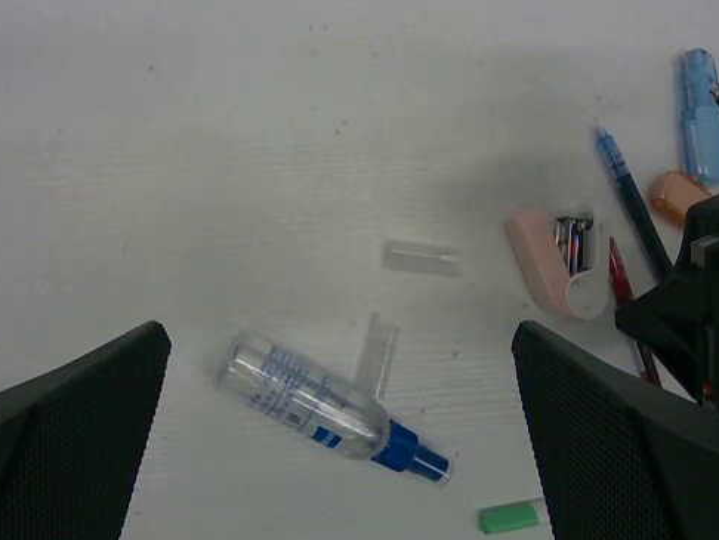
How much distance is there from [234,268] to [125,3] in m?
0.147

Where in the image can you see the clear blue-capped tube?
[320, 407]

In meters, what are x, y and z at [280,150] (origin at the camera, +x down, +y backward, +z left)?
(-0.064, -0.308, 0.042)

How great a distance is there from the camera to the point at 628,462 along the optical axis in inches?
3.54

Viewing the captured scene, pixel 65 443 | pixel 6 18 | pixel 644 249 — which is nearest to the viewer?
pixel 65 443

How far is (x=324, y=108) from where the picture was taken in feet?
1.026

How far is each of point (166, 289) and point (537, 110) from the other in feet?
0.762

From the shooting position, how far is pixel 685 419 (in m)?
0.084

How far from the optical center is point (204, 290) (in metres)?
0.299

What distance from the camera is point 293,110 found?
309 mm

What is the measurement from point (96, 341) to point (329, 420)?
12.3 centimetres

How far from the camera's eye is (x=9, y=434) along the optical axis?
8.5 cm

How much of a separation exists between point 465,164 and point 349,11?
10.7cm

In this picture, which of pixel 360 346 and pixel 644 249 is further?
pixel 644 249

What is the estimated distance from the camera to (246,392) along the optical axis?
277 millimetres

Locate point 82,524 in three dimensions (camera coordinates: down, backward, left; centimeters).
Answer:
(4.7, -10.6, 5.1)

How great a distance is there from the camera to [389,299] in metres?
0.318

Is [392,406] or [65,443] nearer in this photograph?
[65,443]
